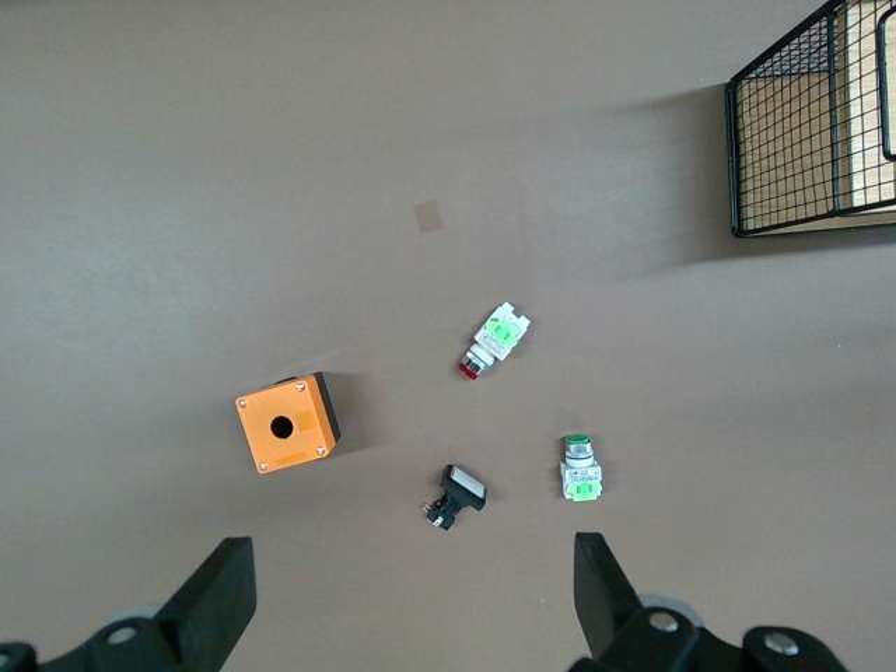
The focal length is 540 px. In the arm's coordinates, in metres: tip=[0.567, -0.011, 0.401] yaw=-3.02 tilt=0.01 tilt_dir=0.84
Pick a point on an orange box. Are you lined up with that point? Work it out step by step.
Orange box: at (290, 426)
Where the gripper would land: (447, 363)
Error right in the image ≈ -0.150 m
Error up in the image ≈ -0.050 m
Image right, in the arm's axes = (cos(yaw), sin(yaw)) = (cos(-3.02), sin(-3.02)) = (-0.993, -0.121)
Image up, in the arm's axes = (-sin(yaw), cos(yaw)) = (0.121, -0.993)
Move = error right × image right + error up × image up = -0.150 × (-0.993, -0.121) + (-0.050) × (0.121, -0.993) = (0.143, 0.068) m
Goal = tip + move = (0.567, -0.011) + (0.143, 0.068) = (0.710, 0.057) m
Length of the move = √(0.143² + 0.068²) = 0.158 m
Lined up (within 0.02 m)? 0.158 ≥ 0.02, so no
